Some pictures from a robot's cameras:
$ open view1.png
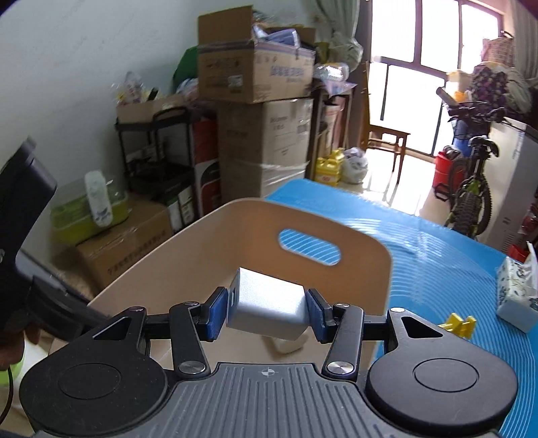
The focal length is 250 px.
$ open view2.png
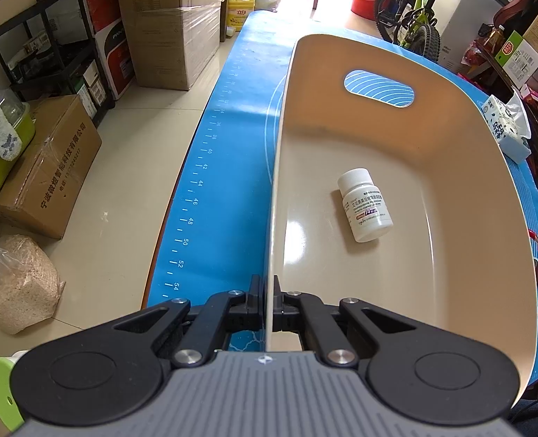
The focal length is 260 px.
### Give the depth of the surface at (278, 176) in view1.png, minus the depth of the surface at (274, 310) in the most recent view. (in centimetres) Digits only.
101.2

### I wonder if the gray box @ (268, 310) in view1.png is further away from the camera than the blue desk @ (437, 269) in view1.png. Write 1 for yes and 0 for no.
0

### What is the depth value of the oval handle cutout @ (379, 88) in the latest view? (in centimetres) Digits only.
35.0

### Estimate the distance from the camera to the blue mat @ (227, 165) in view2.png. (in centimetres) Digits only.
25.9

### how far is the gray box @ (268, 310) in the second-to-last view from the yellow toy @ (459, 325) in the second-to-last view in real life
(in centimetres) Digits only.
26.4

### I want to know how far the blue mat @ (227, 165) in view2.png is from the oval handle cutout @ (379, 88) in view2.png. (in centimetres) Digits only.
27.9

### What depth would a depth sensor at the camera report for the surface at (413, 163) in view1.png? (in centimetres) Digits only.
237.4

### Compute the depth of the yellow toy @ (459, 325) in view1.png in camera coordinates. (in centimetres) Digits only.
22.3

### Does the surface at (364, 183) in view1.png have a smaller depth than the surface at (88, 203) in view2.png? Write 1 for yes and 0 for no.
0

